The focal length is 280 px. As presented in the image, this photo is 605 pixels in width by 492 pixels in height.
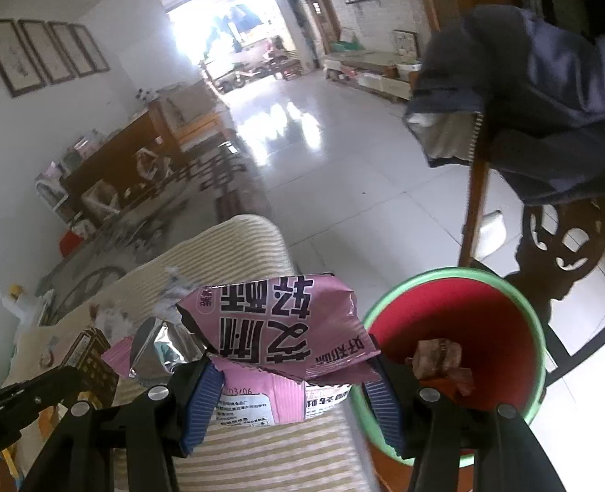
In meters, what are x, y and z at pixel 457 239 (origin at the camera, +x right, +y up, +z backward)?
(0.708, 0.042, -1.139)

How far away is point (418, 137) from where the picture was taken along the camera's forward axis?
53.6 cm

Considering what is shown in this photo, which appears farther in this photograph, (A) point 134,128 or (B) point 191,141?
(B) point 191,141

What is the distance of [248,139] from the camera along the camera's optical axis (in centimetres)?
272.6

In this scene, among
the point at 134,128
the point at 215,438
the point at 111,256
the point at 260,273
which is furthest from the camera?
the point at 134,128

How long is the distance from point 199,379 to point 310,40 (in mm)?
5069

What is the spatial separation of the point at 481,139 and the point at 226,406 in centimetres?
47.0

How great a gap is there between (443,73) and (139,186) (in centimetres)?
81.6

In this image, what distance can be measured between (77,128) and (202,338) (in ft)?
6.829

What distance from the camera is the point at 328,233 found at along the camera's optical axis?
55.97 inches

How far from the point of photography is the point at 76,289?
0.510 metres

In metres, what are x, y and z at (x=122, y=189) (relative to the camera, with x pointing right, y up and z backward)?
(-0.548, 0.185, -0.718)

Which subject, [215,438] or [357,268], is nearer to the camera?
[215,438]

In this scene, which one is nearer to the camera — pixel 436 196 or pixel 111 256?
pixel 111 256

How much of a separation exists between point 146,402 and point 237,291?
5.8cm

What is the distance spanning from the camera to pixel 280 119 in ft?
9.374

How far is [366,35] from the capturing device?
250.1cm

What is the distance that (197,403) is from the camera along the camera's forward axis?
0.072 meters

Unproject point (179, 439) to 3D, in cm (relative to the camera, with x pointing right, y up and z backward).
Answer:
(-3.3, -5.1, -5.6)

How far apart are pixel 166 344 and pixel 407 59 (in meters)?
2.847

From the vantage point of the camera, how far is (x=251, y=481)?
16.8 centimetres

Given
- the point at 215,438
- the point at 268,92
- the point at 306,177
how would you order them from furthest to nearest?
1. the point at 268,92
2. the point at 306,177
3. the point at 215,438

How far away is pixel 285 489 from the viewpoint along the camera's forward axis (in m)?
0.157
